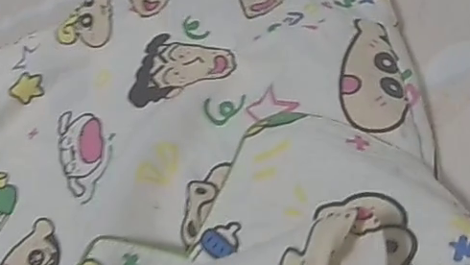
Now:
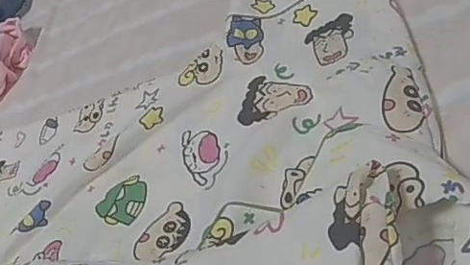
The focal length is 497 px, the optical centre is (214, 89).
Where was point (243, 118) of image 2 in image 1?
[135, 96]
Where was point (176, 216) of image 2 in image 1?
[45, 241]
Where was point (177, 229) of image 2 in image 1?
[44, 263]
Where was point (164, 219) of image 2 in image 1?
[29, 244]
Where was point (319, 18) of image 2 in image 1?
out of view
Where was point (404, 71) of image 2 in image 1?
[374, 29]
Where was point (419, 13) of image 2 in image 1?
out of view
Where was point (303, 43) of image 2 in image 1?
out of view
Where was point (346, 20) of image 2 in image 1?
out of view
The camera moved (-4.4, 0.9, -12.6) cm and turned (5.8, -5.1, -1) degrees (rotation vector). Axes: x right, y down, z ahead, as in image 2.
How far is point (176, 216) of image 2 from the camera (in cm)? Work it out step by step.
Same point in image 1: (45, 241)
Lens distortion: too large to triangulate
Estimated depth ≈ 37.4 cm
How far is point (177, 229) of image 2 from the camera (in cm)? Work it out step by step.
Same point in image 1: (44, 263)
Lens distortion: too large to triangulate
Estimated depth ≈ 36.3 cm
